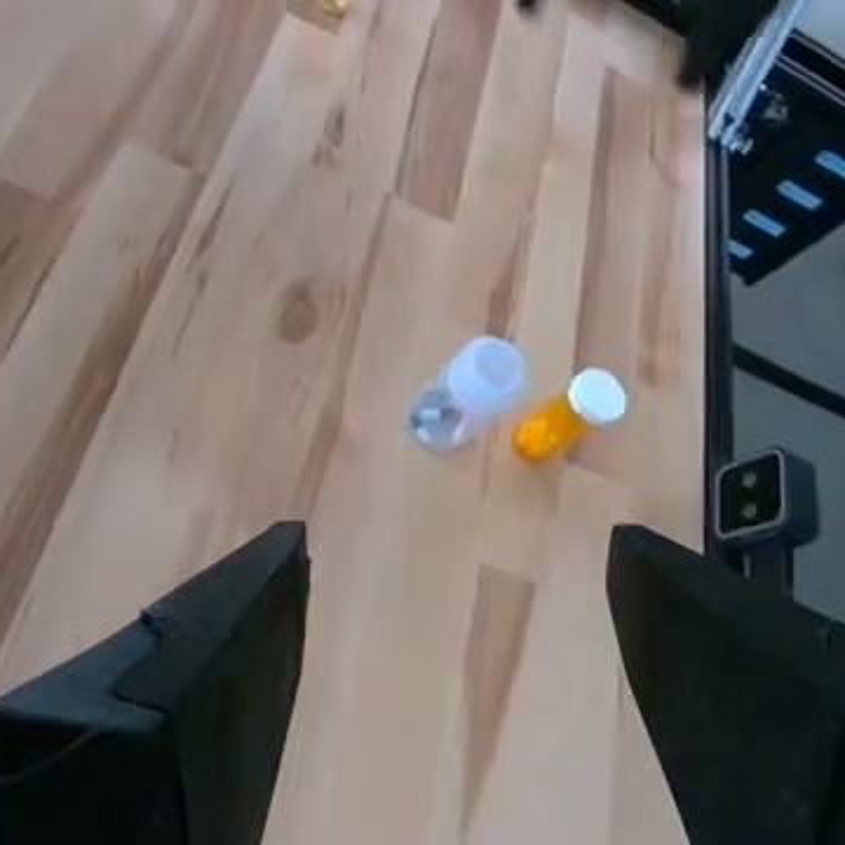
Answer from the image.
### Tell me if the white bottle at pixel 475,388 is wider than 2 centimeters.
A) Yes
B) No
A

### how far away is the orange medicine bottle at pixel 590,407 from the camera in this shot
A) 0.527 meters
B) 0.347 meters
B

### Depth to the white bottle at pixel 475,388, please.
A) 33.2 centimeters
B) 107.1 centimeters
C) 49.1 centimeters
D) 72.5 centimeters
A

